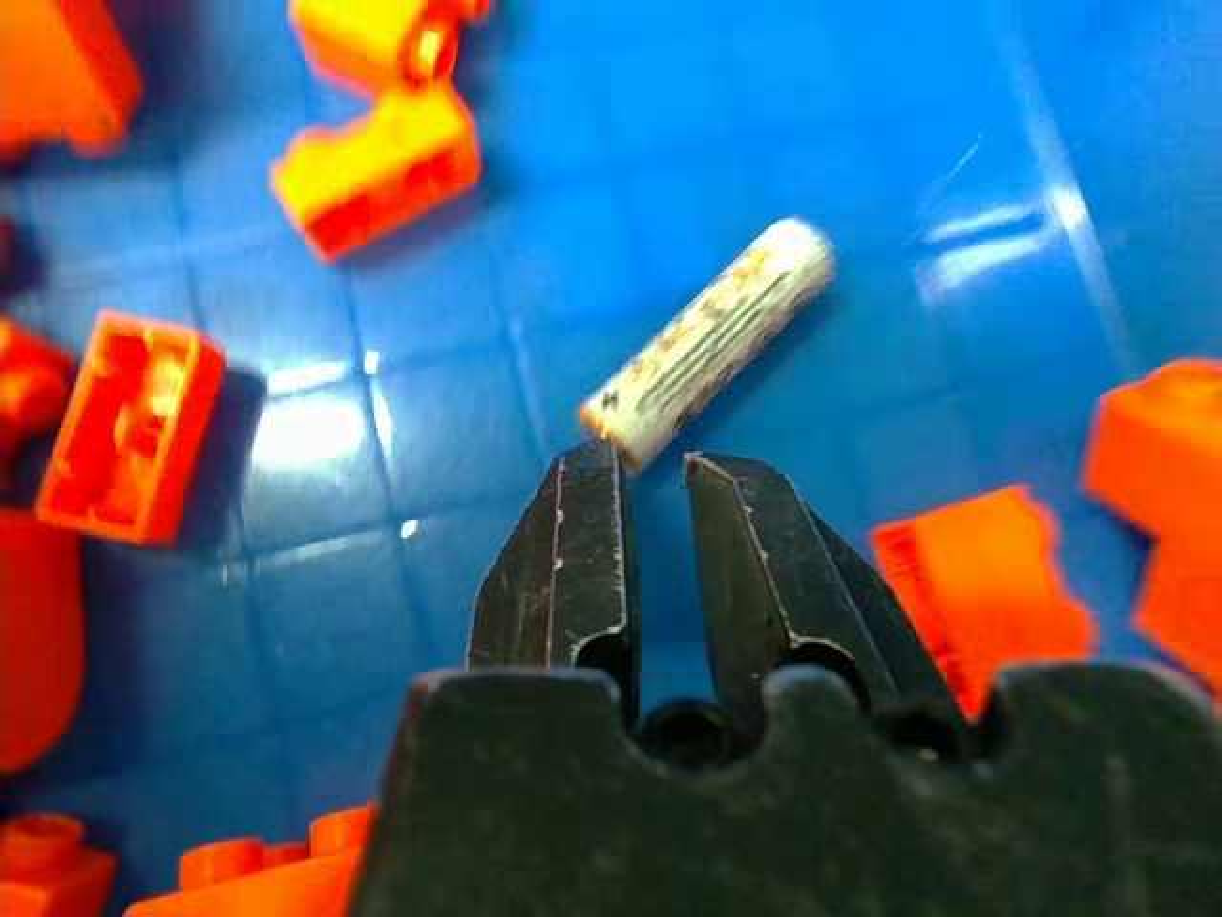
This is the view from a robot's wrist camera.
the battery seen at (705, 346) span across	1.3 centimetres
